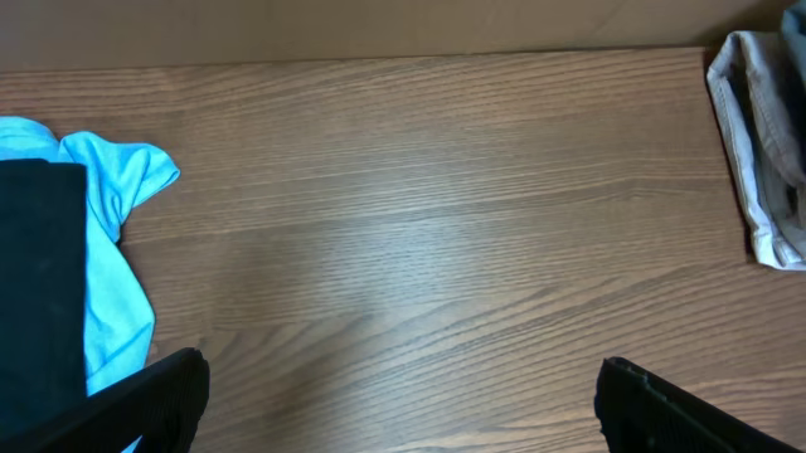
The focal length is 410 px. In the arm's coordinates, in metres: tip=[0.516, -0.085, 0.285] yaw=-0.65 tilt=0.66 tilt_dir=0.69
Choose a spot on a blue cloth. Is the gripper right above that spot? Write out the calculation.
Blue cloth: pixel (132, 170)
Spot straight below the gripper: (347, 319)
Offset right in the picture ≈ -0.194 m
Offset up in the picture ≈ 0.126 m
Picture right, in the arm's axes = (cos(yaw), sin(yaw)) = (cos(-0.65), sin(-0.65)) = (0.796, -0.605)
Picture up, in the arm's axes = (-sin(yaw), cos(yaw)) = (0.605, 0.796)
Move = offset right × picture right + offset up × picture up = -0.194 × (0.796, -0.605) + 0.126 × (0.605, 0.796) = (-0.078, 0.218) m
Goal = tip + move = (0.516, -0.085) + (-0.078, 0.218) = (0.438, 0.133) m
Length of the move = √((-0.078)² + 0.218²) = 0.232 m
Lined up (within 0.02 m)? 0.232 ≥ 0.02, so no
